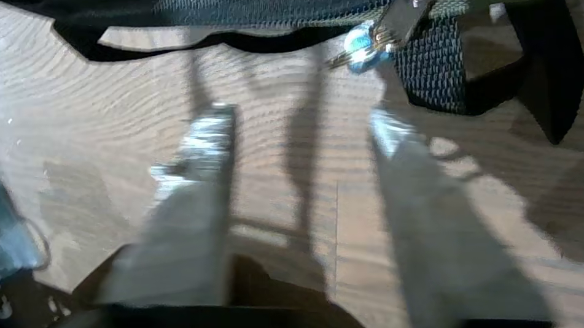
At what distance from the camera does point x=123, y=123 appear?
351 mm
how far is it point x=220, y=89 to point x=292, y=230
131 mm
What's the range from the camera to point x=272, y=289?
380 mm
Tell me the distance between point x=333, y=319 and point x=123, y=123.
259 mm
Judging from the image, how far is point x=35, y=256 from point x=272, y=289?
370 mm
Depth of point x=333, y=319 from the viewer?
365 mm
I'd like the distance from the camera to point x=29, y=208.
488 mm
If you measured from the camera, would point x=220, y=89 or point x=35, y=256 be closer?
Point x=220, y=89
